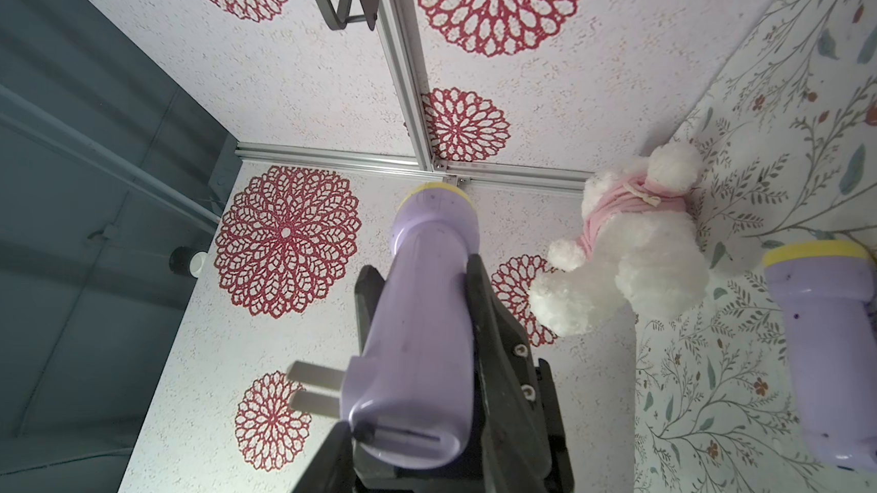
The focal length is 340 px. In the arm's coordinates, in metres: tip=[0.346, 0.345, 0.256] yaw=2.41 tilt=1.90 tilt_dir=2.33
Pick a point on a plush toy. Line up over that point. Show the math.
Plush toy: at (634, 259)
Spot straight below the gripper: (419, 443)
Offset right in the image ≈ 0.295 m
Offset up in the image ≈ 0.052 m
Image right, in the arm's axes = (cos(yaw), sin(yaw)) = (cos(2.41), sin(2.41)) = (-0.744, 0.668)
Image up, in the arm's axes = (-sin(yaw), cos(yaw)) = (-0.668, -0.744)
Move = offset right × image right + offset up × image up = 0.295 × (-0.744, 0.668) + 0.052 × (-0.668, -0.744) = (-0.254, 0.158) m
Target = tip + move = (0.346, 0.345) + (-0.254, 0.158) = (0.092, 0.503) m
Distance to move = √((-0.254)² + 0.158²) = 0.299 m
Lined up to begin with (within 0.02 m)? 0.299 ≥ 0.02, so no
